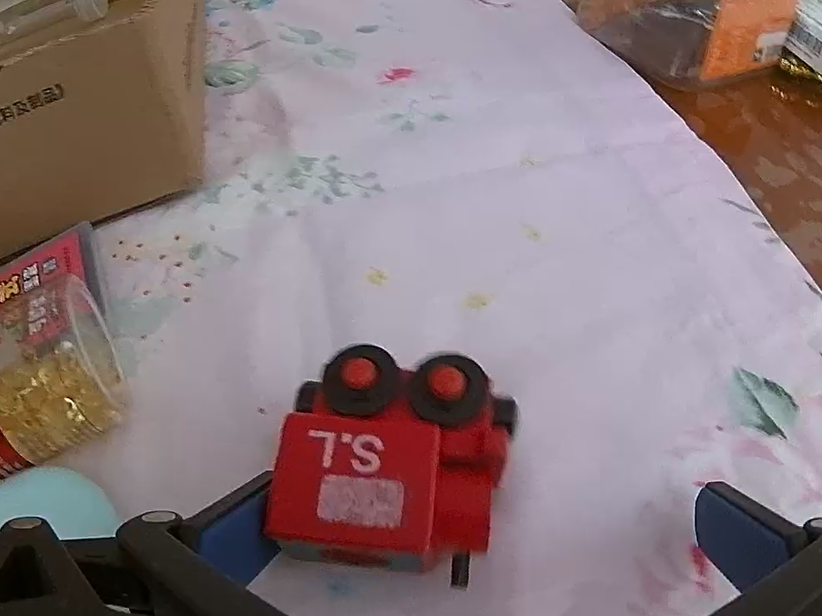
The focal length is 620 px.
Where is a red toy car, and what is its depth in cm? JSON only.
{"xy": [391, 460], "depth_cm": 12.8}
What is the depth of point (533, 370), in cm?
17.8
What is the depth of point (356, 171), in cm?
22.4
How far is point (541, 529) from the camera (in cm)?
15.0
